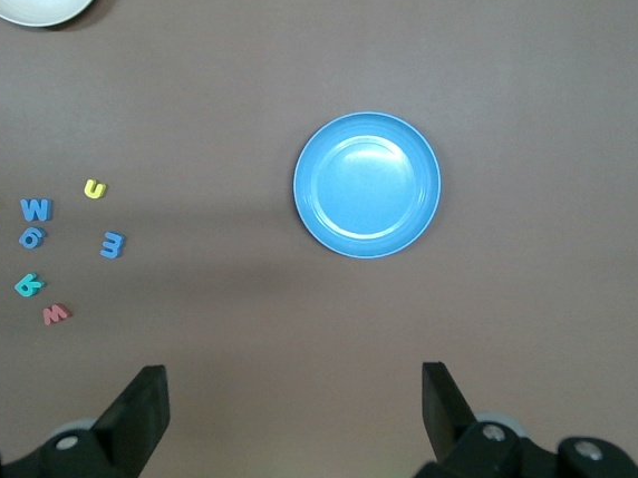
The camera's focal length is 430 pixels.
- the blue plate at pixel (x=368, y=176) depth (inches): 24
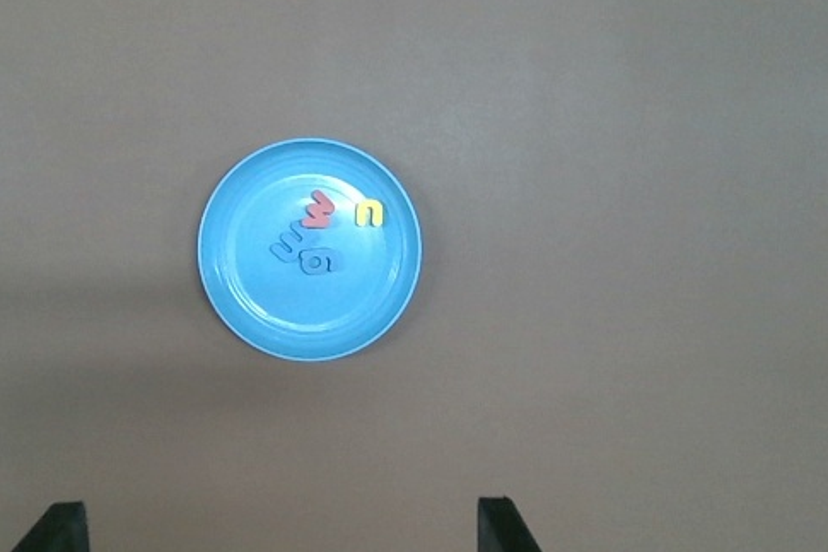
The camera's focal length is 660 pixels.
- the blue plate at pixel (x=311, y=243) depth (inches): 24
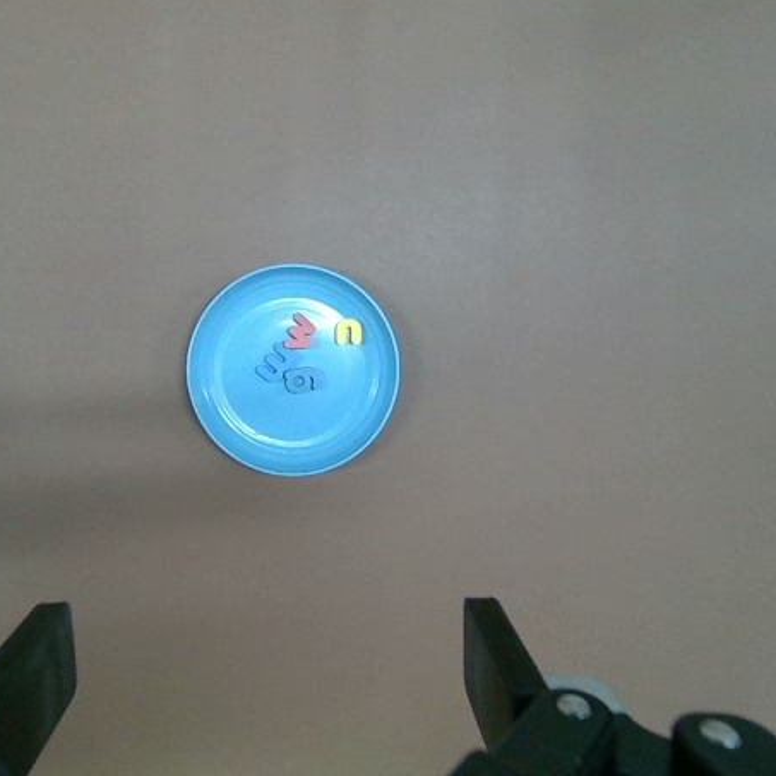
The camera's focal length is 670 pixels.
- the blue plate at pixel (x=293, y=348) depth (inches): 25
